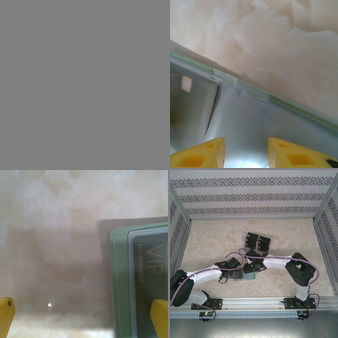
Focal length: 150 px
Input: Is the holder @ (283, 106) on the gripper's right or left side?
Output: right
